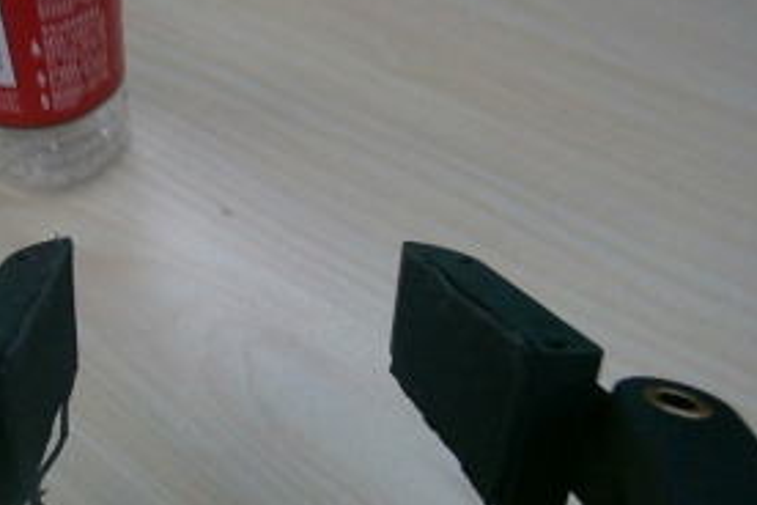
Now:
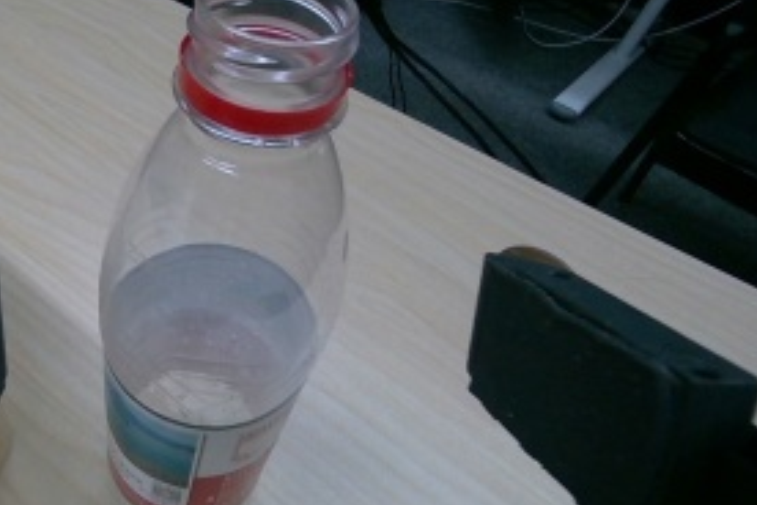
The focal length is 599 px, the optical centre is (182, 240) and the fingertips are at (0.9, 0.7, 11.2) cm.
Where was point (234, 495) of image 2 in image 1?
[69, 57]
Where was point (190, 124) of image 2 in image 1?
out of view
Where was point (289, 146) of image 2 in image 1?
out of view
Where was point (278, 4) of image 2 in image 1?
out of view
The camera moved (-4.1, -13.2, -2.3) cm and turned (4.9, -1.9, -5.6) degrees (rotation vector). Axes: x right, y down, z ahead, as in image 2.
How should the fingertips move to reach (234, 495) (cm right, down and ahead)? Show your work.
In image 1: (69, 57)
Lens distortion: small
With the camera's turn undone = (69, 57) rotated by (-4.9, 1.9, 5.6) degrees = (107, 104)
Parallax in y = 104 − 495 = -391 px
Pixels from centre = 104 − 240 = -136 px
Depth = (focal length × move down − pixels from centre × move ahead) ÷ parallax = (599 × (-13.2) − (-136) × (-2.3)) ÷ (-391) = (-7906.8 − 312.8) ÷ (-391) = -8219.6 ÷ (-391) = 21.0 cm
Right of the camera = (x − centre x) × depth ÷ focal length = (234 − 182) × 21.0 ÷ 599 = 1.8 cm
Down from the camera = (y − centre y) × depth ÷ focal length = (495 − 240) × 21.0 ÷ 599 = 8.9 cm
Offset = (right, down, depth) − fingertips = (1.8, 8.9, 21.0) − (0.9, 0.7, 11.2) = (0.9, 8.2, 9.8) cm
If I closed now, would that point be between the fingertips? no
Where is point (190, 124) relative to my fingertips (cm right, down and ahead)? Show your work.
In image 1: out of view, so can't triangulate
Depth by eye ≈ 12.5 cm
Right of the camera = (x − centre x) × depth ÷ focal length = (190 − 182) × 12.5 ÷ 599 = 0.2 cm
Down from the camera = (y − centre y) × depth ÷ focal length = (124 − 240) × 12.5 ÷ 599 = -2.4 cm
Offset = (right, down, depth) − fingertips = (0.2, -2.4, 12.5) − (0.9, 0.7, 11.2) = (-0.7, -3.1, 1.3) cm
If I closed now, would that point be between the fingertips? no
